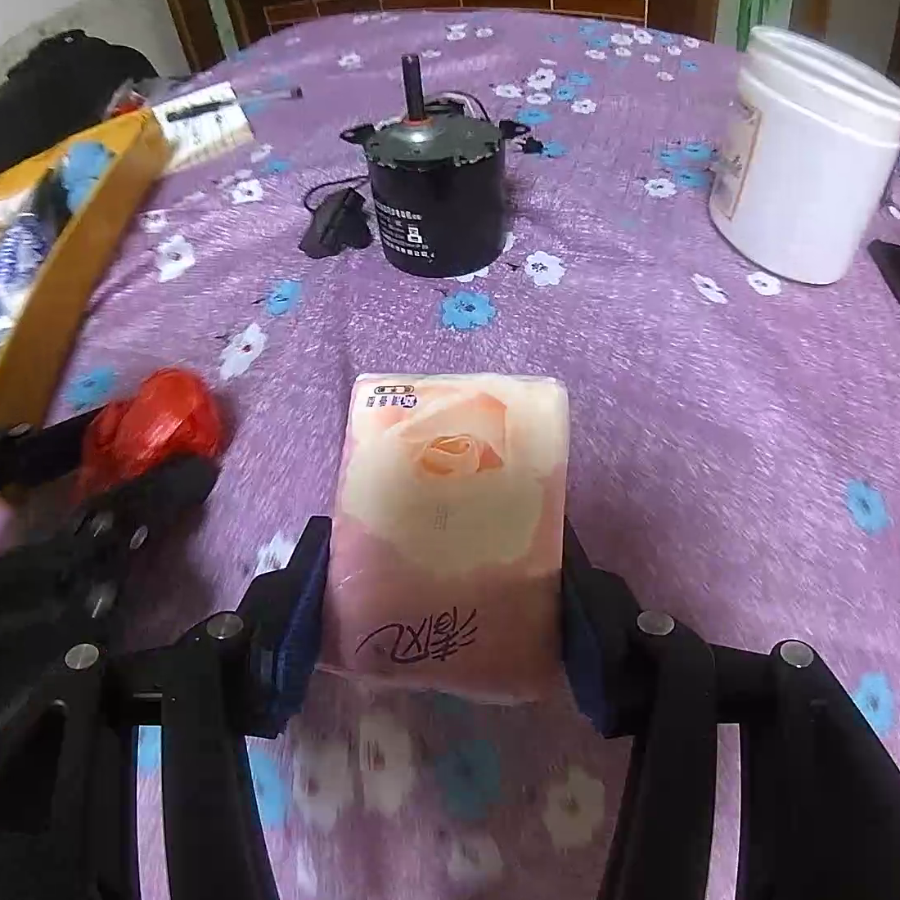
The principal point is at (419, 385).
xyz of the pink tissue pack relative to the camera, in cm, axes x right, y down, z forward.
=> (0.2, 2.9, 10.1)
